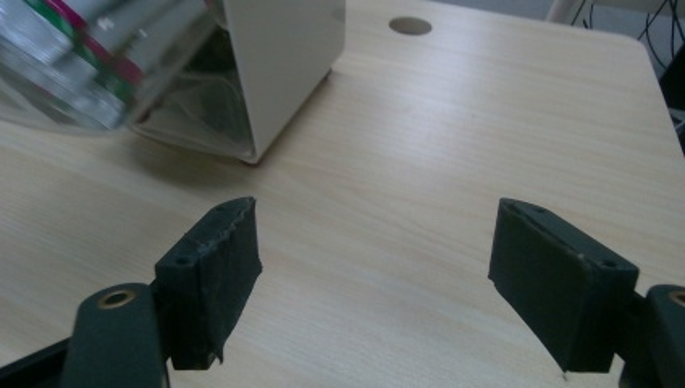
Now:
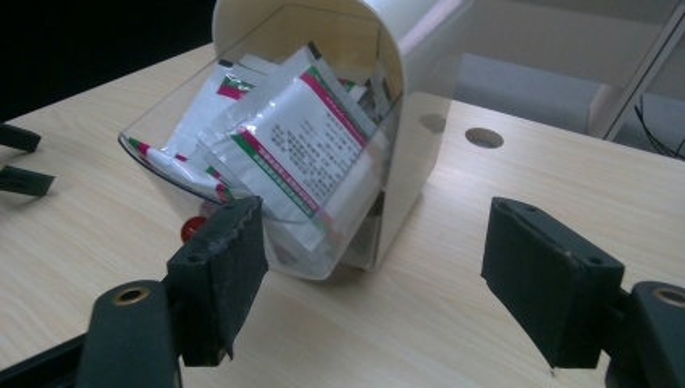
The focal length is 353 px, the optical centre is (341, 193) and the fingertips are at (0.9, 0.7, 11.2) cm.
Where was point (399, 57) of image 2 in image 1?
out of view
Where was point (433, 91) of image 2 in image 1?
out of view
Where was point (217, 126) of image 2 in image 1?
out of view
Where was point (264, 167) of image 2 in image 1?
out of view
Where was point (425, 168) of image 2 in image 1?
[329, 53]
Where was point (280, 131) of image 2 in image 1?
out of view
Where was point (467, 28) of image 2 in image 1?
out of view
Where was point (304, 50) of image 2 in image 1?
out of view
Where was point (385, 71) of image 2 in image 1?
out of view
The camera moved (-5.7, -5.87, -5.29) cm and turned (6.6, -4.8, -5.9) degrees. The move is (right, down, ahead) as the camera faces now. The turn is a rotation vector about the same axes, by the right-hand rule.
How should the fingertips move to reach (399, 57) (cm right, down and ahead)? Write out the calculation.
Match in image 1: out of view, so can't triangulate
Depth ≈ 16.2 cm
Right of the camera = (x - centre x) * depth / focal length = (399 - 341) * 16.2 / 353 = 2.7 cm
Down from the camera = (y - centre y) * depth / focal length = (57 - 193) * 16.2 / 353 = -6.2 cm
From the fingertips = (right, down, depth) - fingertips = (2.7, -6.2, 16.2) - (0.9, 0.7, 11.2) = (1.8, -6.9, 5.0) cm
Would the fingertips close on that exact spot? no
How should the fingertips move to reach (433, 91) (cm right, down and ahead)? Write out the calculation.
Match in image 1: out of view, so can't triangulate
Depth ≈ 22.9 cm
Right of the camera = (x - centre x) * depth / focal length = (433 - 341) * 22.9 / 353 = 6.0 cm
Down from the camera = (y - centre y) * depth / focal length = (91 - 193) * 22.9 / 353 = -6.6 cm
From the fingertips = (right, down, depth) - fingertips = (6.0, -6.6, 22.9) - (0.9, 0.7, 11.2) = (5.1, -7.3, 11.7) cm
Would the fingertips close on that exact spot? no
